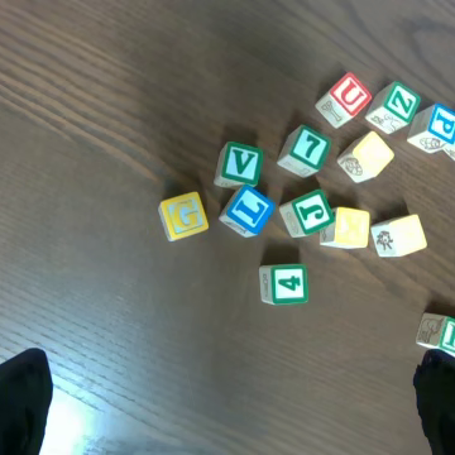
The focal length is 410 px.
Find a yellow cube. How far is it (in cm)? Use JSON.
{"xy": [344, 234], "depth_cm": 33.9}
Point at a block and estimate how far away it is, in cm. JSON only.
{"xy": [181, 209], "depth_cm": 30.9}
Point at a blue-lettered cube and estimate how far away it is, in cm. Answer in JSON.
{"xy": [436, 121], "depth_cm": 36.8}
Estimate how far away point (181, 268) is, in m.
0.34
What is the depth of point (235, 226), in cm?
33.1
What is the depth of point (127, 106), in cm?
33.8
